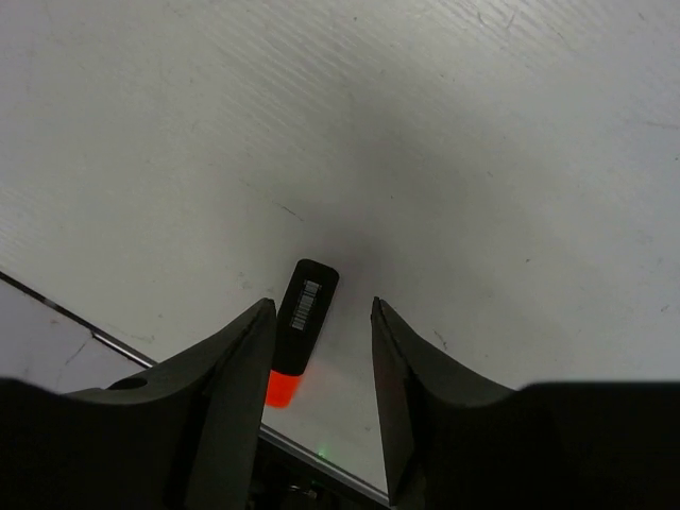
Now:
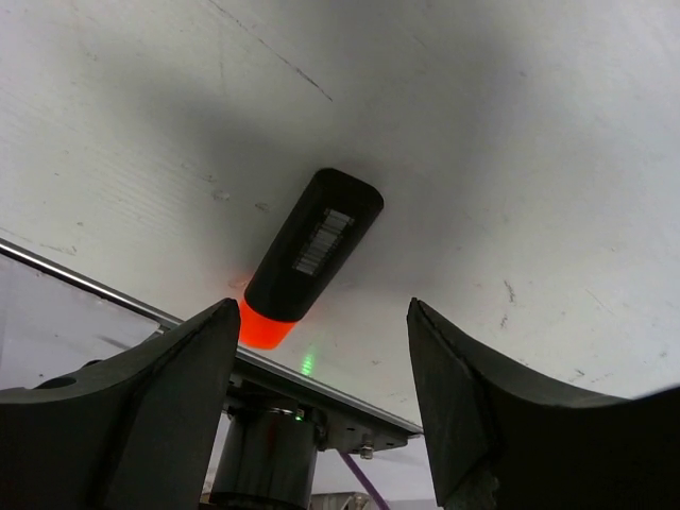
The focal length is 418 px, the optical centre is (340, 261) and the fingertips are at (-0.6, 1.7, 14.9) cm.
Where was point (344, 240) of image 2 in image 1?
[318, 301]
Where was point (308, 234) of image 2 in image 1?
[296, 299]
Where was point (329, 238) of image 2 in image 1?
[309, 300]
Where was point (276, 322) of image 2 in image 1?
[284, 376]
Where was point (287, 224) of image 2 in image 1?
[285, 297]
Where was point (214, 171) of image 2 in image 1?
[243, 269]
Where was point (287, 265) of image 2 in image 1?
[287, 324]
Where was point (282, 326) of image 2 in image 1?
[289, 381]
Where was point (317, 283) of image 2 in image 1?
[306, 336]
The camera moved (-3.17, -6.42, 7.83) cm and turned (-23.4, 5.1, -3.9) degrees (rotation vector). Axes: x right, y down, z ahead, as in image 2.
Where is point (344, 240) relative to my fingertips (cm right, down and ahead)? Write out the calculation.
Same point in image 1: (318, 301)
Lens distortion: small
Corrected for the turn = (318, 301) rotated by (23.4, -5.1, 3.9) degrees = (281, 122)
Disparity in y = 122 - 240 = -118 px
Pixels from centre = 122 - 261 = -139 px
Depth = (focal length * move down - pixels from centre * move ahead) / disparity = (418 * (-6.42) - (-139) * 7.83) / (-118) = (-2683.56 - (-1088.37)) / (-118) = -1595.19 / (-118) = 13.5 cm
Right of the camera = (x - centre x) * depth / focal length = (344 - 340) * 13.5 / 418 = 0.1 cm
Down from the camera = (y - centre y) * depth / focal length = (240 - 261) * 13.5 / 418 = -0.7 cm
From the fingertips = (right, down, depth) - fingertips = (0.1, -0.7, 13.5) - (-0.6, 1.7, 14.9) = (0.7, -2.4, -1.4) cm
Would the fingertips close on that exact spot? no
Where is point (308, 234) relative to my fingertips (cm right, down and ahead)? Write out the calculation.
Same point in image 1: (296, 299)
Lens distortion: small
Corrected for the turn = (296, 299) rotated by (23.4, -5.1, 3.9) degrees = (258, 118)
Disparity in y = 118 - 234 = -116 px
Pixels from centre = 118 - 261 = -143 px
Depth = (focal length * move down - pixels from centre * move ahead) / disparity = (418 * (-6.42) - (-143) * 7.83) / (-116) = (-2683.56 - (-1119.69)) / (-116) = -1563.87 / (-116) = 13.5 cm
Right of the camera = (x - centre x) * depth / focal length = (308 - 340) * 13.5 / 418 = -1.0 cm
Down from the camera = (y - centre y) * depth / focal length = (234 - 261) * 13.5 / 418 = -0.9 cm
From the fingertips = (right, down, depth) - fingertips = (-1.0, -0.9, 13.5) - (-0.6, 1.7, 14.9) = (-0.4, -2.6, -1.4) cm
Would the fingertips close on that exact spot? no
